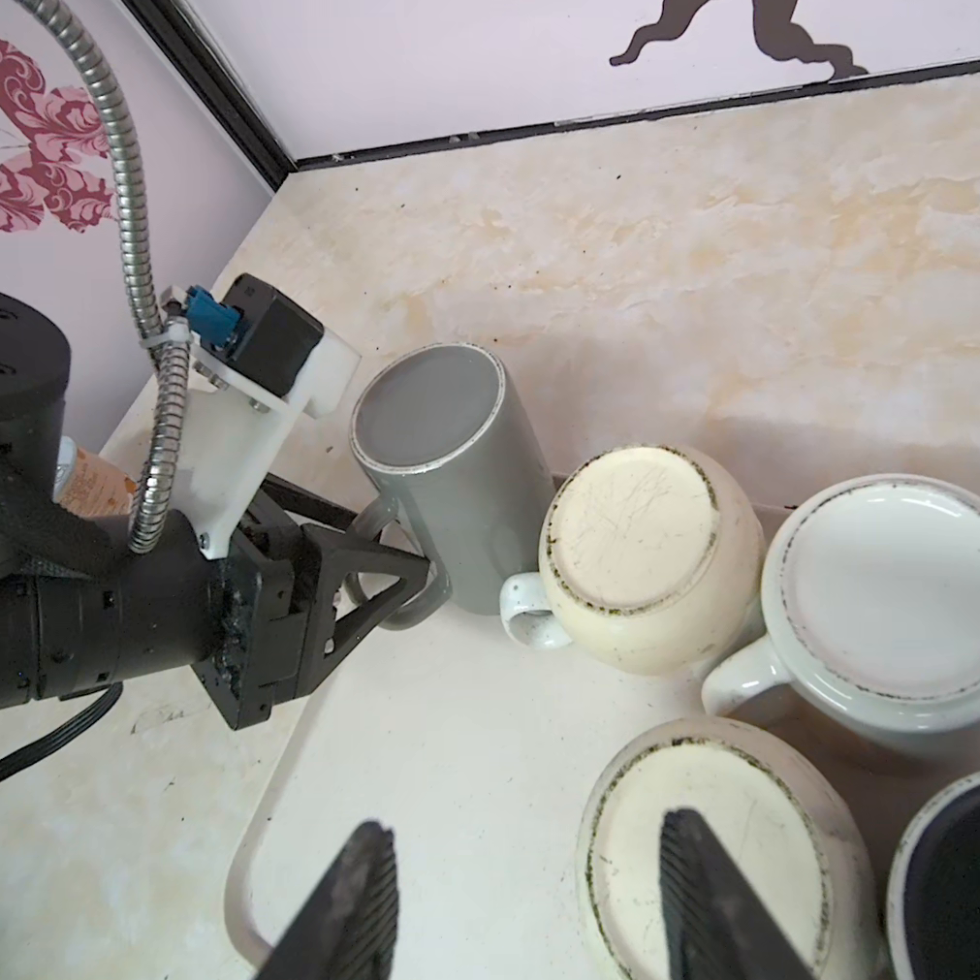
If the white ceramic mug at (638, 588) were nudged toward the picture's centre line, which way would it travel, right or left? left
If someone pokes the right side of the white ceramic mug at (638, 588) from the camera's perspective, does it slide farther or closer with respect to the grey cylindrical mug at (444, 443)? closer
